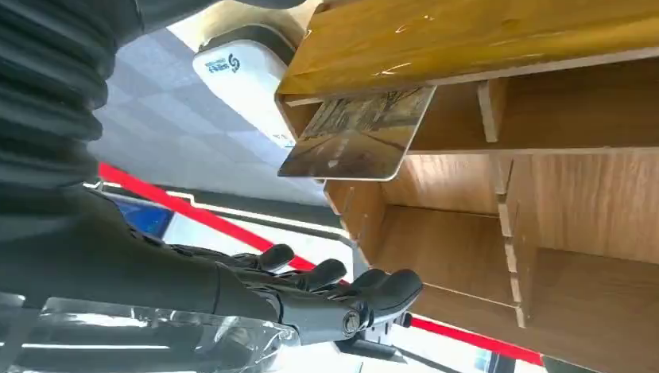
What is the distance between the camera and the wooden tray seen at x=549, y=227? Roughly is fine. roughly 193 mm
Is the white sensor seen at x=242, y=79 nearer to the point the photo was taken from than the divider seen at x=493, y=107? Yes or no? no
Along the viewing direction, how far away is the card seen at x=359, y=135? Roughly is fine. roughly 125 mm
